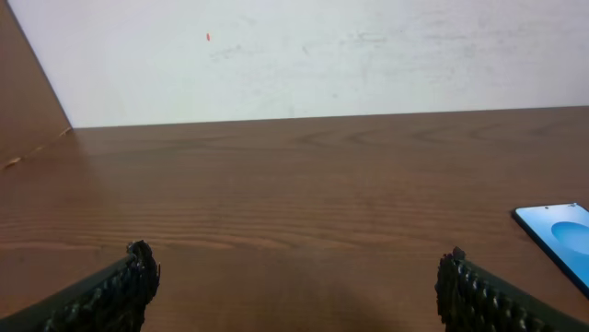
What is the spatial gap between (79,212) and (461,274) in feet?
1.50

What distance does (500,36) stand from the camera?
51.7 centimetres

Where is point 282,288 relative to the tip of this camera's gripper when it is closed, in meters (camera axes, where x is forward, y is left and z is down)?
(0.181, 0.011, 0.079)

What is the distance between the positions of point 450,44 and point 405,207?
344 mm

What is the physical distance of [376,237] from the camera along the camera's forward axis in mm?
323

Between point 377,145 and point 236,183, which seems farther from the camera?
point 377,145

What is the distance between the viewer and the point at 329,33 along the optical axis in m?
0.53

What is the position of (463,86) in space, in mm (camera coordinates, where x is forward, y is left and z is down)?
(563, -317, -152)

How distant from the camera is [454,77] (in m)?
0.56

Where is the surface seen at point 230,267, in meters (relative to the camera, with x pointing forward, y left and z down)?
(0.300, 0.066, 0.102)

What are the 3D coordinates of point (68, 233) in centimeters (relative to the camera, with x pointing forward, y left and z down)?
(36.0, 27.7, 8.2)

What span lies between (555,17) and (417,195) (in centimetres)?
42.2

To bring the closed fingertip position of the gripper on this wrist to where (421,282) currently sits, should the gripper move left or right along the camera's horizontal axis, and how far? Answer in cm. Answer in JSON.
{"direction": "right", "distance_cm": 11.5}

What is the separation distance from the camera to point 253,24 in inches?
20.60

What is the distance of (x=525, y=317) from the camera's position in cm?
6.2

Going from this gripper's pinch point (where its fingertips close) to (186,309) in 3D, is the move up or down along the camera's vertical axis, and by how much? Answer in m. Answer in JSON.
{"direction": "down", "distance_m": 0.093}

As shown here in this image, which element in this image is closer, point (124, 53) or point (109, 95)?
point (124, 53)

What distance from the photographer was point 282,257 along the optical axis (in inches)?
12.12

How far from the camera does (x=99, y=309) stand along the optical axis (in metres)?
0.07

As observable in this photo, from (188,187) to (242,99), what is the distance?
0.781ft

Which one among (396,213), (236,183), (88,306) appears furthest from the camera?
(236,183)

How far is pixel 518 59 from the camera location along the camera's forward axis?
21.06 inches

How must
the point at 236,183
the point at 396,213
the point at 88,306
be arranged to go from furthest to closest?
the point at 236,183 > the point at 396,213 > the point at 88,306

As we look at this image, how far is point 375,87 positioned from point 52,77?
634mm

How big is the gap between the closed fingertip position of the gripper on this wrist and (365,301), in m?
0.20

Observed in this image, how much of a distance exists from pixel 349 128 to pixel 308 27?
0.19 m

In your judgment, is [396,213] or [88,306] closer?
[88,306]
